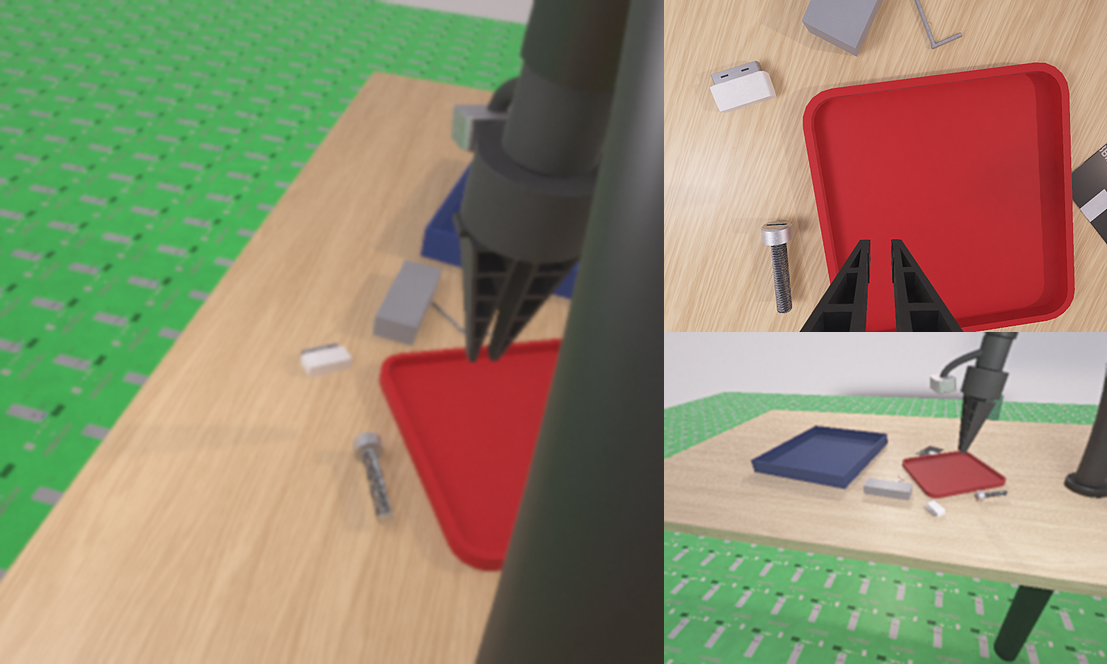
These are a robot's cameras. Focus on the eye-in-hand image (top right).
Input: Need depth of the hex key seen at 929,32 from the camera.
Output: Depth: 20.2 centimeters.
Input: What's the range from the camera to the tray seen at 952,188?
Output: I'd say 22.0 centimeters.
Input: does the plug seen at 741,86 exceed 50 centimeters in distance from the camera
Output: Nope
Input: Checking: how far is the bolt seen at 777,241 from my camera right now?
Output: 20.0 centimeters or so.
Input: Between the hex key seen at 929,32 and the point at 1087,130, what's the distance?
Output: Best guess: 15.1 centimeters.
Input: i need the depth for the point at 784,220
Output: Estimated at 21.8 centimeters.
Input: how far between the tray seen at 952,188 and the bolt seen at 777,241
Output: My estimate is 14.0 centimeters.
Input: Hey, which is nearer the camera, the point at 706,47 or the point at 1095,288?
Output: That would be the point at 706,47.
